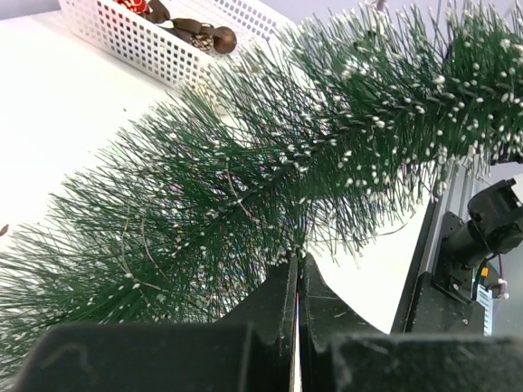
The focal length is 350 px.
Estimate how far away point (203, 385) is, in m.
0.031
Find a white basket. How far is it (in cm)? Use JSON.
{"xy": [103, 23], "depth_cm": 50.0}
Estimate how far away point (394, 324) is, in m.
0.476
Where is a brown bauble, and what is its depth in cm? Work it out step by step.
Pixel: (223, 44)
Edges: (213, 40), (236, 40)
Size in pixels = 236 - 213 = 23 px
Actual size ≈ 4.2 cm
Depth = focal length · actual size / size in pixels = 350 · 4.2 / 23 = 63.9 cm
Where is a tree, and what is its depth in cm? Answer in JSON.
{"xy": [355, 112], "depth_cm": 11.5}
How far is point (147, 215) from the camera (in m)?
0.138
